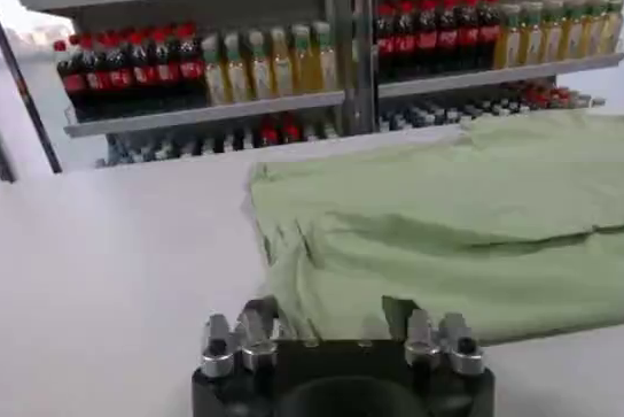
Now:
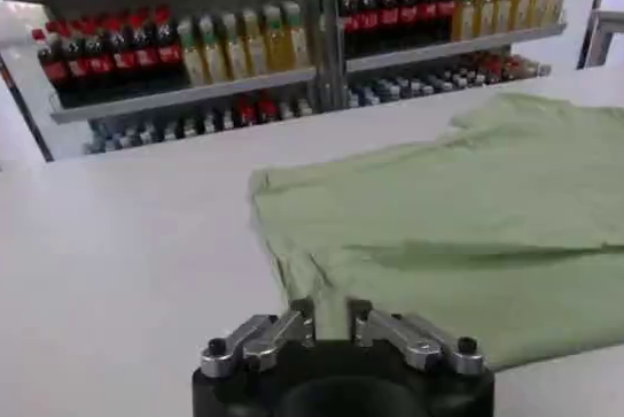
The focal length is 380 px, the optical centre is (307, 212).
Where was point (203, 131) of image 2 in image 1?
[221, 151]
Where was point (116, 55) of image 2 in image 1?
[136, 69]
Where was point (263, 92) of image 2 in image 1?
[287, 114]
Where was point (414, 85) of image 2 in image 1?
[450, 114]
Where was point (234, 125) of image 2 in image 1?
[254, 146]
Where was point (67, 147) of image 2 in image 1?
[81, 162]
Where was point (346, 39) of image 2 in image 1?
[380, 64]
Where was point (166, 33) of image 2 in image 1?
[190, 49]
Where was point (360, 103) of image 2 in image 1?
[390, 129]
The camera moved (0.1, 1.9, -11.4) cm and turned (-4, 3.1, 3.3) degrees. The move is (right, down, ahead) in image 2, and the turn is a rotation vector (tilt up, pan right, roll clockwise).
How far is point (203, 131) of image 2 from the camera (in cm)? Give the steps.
Match in image 1: (221, 151)
Lens distortion: small
With the camera's turn undone = (221, 151) rotated by (4, -3.1, -3.3) degrees = (194, 128)
Shift in x = 194 - 203 = -9 px, too small to triangulate
Depth ≈ 140.7 cm
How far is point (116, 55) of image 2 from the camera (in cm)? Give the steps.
Match in image 1: (136, 69)
Lens distortion: small
With the camera's turn undone = (136, 69) rotated by (4, -3.1, -3.3) degrees = (96, 45)
Shift in x = 96 - 116 = -20 px
Pixels from centre = 96 - 307 = -211 px
Depth = (focal length × move right - pixels from centre × move ahead) / shift = (380 × 0.1 - (-211) × (-11.4)) / (-20) = (38 - 2405.4) / (-20) = -2367.4 / (-20) = 118.4 cm
